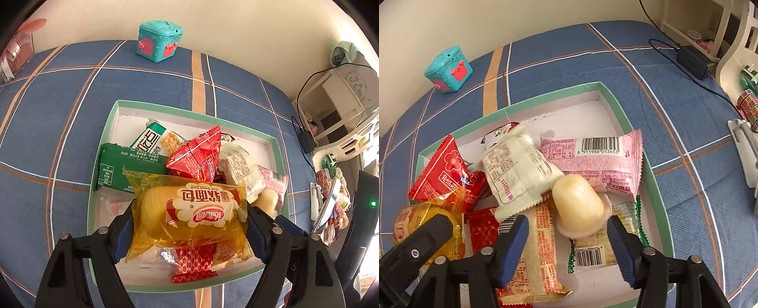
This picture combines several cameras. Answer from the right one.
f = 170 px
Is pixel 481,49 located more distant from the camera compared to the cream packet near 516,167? Yes
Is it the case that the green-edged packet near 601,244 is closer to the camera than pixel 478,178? Yes
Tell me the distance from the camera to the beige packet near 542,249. 111 mm
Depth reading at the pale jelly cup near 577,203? 115 mm
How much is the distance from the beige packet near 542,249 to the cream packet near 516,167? 68 mm
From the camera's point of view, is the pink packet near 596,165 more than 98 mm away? Yes
